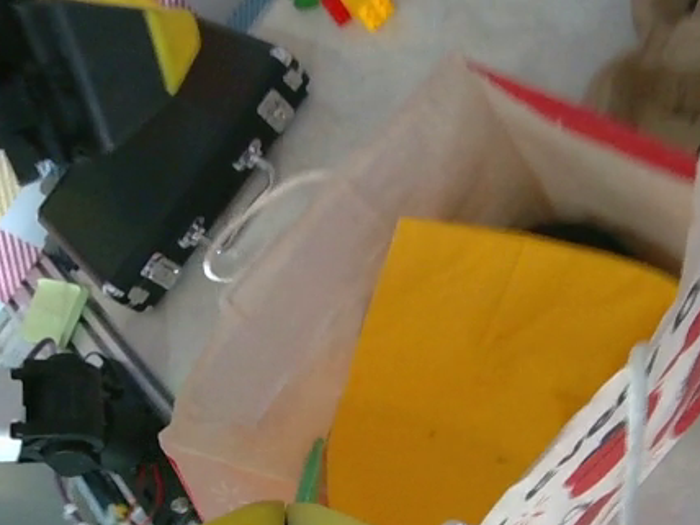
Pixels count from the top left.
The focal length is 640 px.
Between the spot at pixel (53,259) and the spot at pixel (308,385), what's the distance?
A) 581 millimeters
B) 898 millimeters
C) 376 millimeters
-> A
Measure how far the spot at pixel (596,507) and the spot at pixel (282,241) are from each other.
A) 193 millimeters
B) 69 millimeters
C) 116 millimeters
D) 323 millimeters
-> A
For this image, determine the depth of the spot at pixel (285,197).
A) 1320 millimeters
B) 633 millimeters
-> B
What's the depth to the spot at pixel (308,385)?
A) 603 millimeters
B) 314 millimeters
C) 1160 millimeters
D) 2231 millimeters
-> B
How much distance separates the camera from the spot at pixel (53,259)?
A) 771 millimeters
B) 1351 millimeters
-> A
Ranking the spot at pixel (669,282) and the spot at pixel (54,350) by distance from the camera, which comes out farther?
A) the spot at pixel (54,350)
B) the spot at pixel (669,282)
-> A
